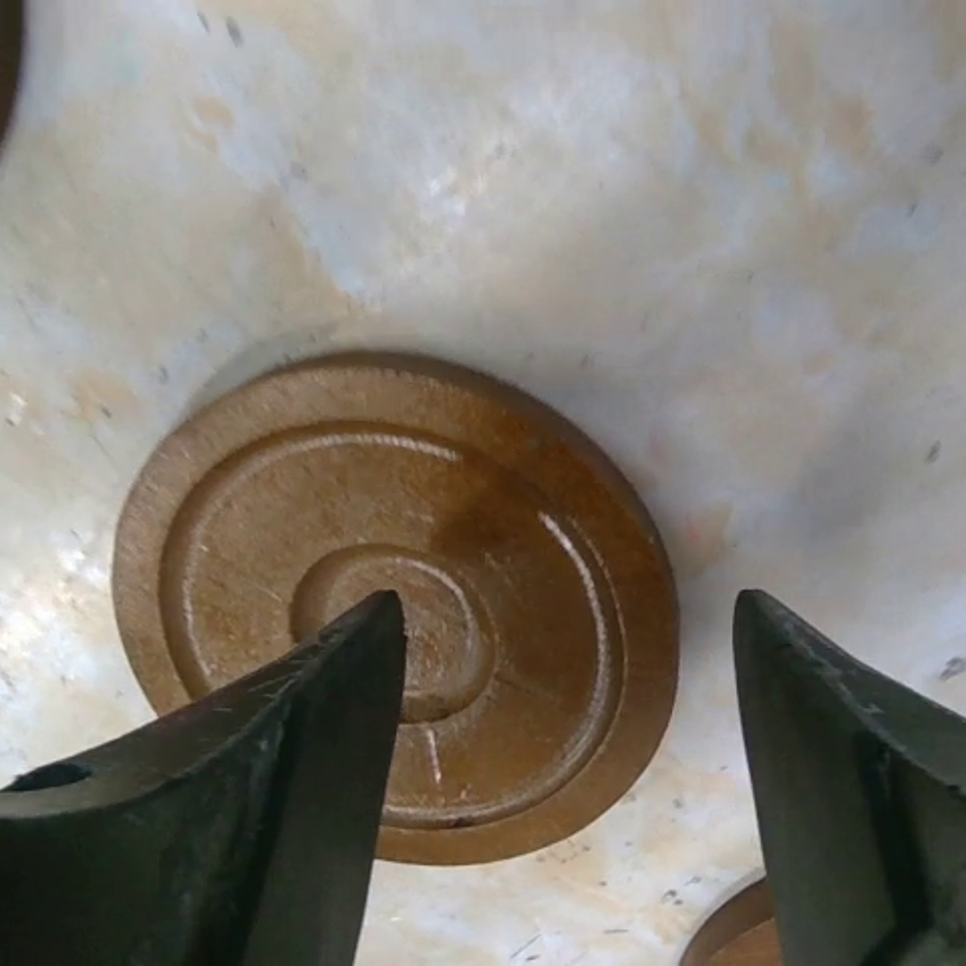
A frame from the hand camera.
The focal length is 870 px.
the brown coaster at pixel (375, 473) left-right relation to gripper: Left
